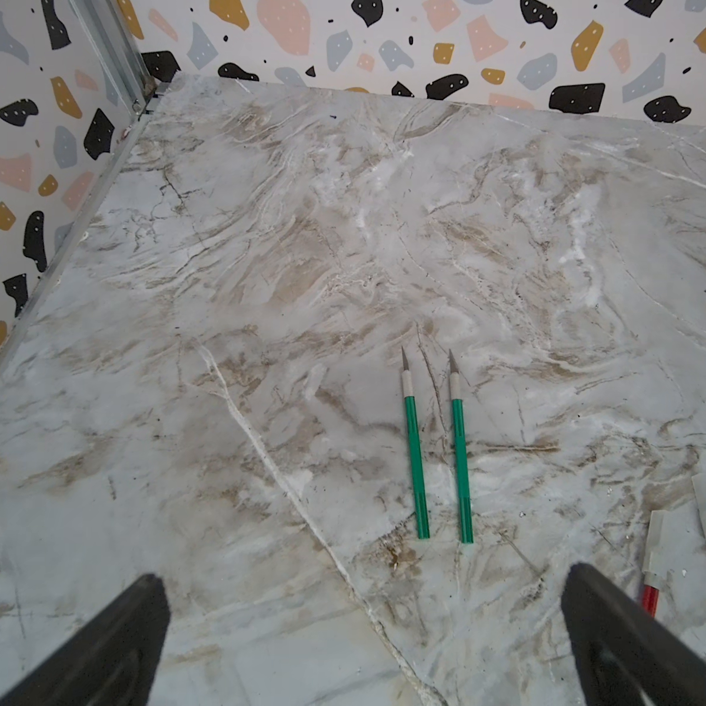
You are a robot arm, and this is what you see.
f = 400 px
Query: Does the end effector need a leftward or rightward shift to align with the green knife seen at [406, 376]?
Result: right
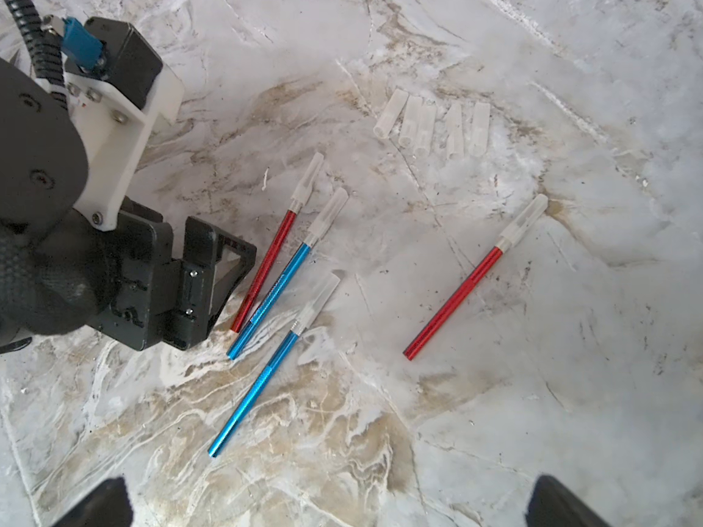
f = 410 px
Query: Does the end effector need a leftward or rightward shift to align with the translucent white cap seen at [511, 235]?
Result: right
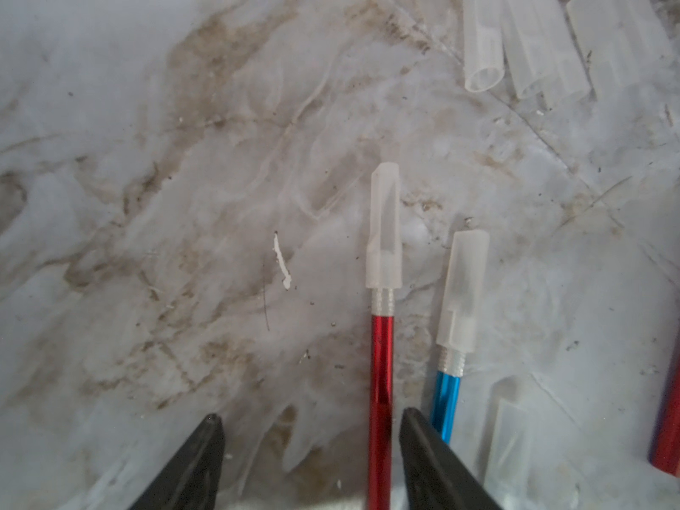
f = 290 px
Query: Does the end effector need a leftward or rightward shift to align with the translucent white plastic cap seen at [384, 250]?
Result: right
